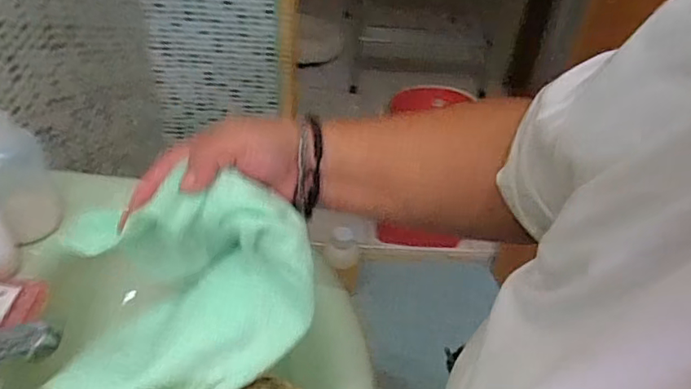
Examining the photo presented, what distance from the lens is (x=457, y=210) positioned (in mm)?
401

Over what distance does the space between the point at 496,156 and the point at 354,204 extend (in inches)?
4.10

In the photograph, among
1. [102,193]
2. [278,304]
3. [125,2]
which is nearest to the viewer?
[278,304]

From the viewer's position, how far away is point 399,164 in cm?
39.0

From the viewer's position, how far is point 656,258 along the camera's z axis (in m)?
0.19

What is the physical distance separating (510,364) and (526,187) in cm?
13.6

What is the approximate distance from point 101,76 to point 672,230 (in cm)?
84.7

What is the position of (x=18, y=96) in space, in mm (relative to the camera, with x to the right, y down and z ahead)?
(-364, -109, 639)

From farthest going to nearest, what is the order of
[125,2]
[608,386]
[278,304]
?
[125,2]
[278,304]
[608,386]

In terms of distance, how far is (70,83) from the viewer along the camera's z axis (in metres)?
0.76

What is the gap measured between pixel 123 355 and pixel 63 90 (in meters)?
0.49

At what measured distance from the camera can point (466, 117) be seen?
0.39 metres

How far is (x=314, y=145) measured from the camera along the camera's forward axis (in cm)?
37.9

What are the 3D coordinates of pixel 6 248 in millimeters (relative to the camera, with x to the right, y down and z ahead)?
(-283, 45, 477)

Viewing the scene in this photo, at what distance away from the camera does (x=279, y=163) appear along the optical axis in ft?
1.20

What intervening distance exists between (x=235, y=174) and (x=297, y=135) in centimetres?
4.9

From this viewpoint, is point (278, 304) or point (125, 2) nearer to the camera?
point (278, 304)

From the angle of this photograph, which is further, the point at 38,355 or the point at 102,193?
the point at 102,193

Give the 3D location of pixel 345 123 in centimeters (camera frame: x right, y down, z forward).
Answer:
(0.0, -4.9, 39.0)

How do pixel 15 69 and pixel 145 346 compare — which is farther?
pixel 15 69

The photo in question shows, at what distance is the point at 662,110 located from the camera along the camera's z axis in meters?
0.21

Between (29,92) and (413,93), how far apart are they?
886 mm

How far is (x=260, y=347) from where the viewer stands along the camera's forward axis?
37.2cm
